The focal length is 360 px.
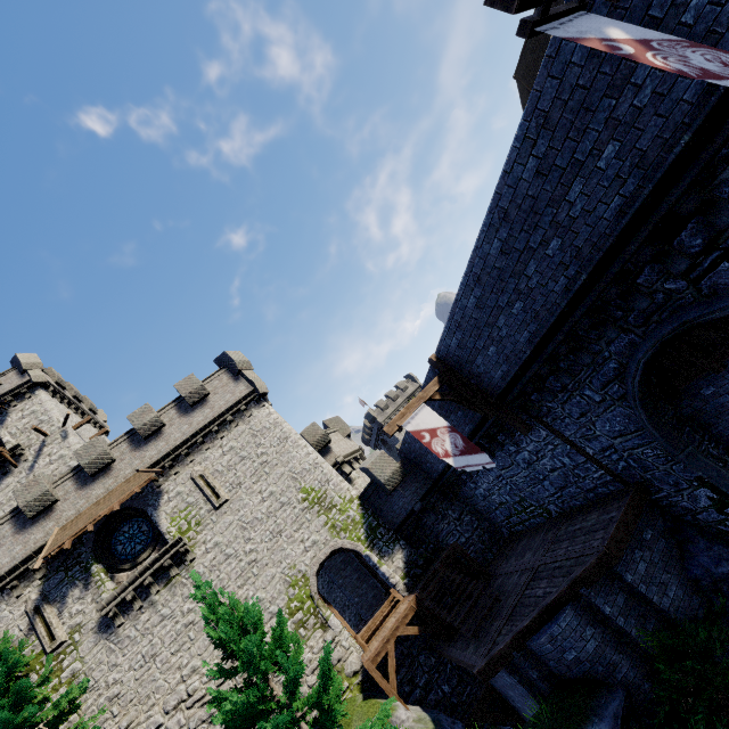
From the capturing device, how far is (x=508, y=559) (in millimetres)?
15781

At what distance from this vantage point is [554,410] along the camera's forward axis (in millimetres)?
11164

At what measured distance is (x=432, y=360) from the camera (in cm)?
1289

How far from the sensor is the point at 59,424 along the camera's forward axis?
2734 centimetres

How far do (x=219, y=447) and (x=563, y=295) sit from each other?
774 inches

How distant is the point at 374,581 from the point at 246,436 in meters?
13.0

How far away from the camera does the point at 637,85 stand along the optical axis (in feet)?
17.8

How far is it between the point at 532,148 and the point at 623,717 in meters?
12.5

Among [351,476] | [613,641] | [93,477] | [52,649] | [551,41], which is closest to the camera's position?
[551,41]

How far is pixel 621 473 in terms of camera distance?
35.3 feet

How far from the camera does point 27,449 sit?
85.8 ft

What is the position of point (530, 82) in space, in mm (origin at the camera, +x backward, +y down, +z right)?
(-31281, -24194, 14223)

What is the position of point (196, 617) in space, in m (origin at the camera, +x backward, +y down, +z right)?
(-16.91, 11.76, -7.79)

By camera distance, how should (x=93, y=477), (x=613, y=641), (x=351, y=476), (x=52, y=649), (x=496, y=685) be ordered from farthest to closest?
(x=351, y=476)
(x=93, y=477)
(x=52, y=649)
(x=496, y=685)
(x=613, y=641)

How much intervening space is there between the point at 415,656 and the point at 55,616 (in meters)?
16.4

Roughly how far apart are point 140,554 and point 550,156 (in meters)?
23.7

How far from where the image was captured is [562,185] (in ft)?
22.6

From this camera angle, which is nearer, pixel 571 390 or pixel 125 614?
pixel 571 390

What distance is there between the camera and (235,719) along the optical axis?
29.6 ft

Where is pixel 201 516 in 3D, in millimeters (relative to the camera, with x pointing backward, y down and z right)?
(-19312, 8057, -8660)

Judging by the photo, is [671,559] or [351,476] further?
[351,476]

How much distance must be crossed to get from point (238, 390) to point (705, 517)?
21.9 meters

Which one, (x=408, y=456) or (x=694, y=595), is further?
(x=408, y=456)
